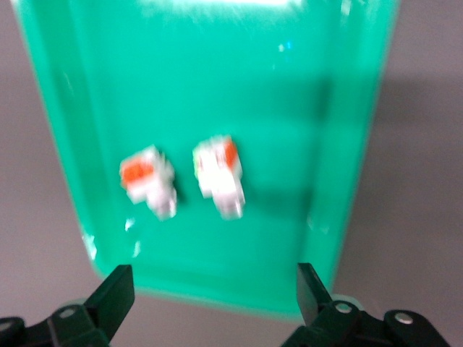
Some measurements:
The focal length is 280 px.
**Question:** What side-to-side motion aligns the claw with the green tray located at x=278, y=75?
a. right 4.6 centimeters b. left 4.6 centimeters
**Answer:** a

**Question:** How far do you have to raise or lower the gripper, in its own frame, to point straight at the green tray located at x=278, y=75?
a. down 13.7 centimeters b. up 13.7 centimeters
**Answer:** b

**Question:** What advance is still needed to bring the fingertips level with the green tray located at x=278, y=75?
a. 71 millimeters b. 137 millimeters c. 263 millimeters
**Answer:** a

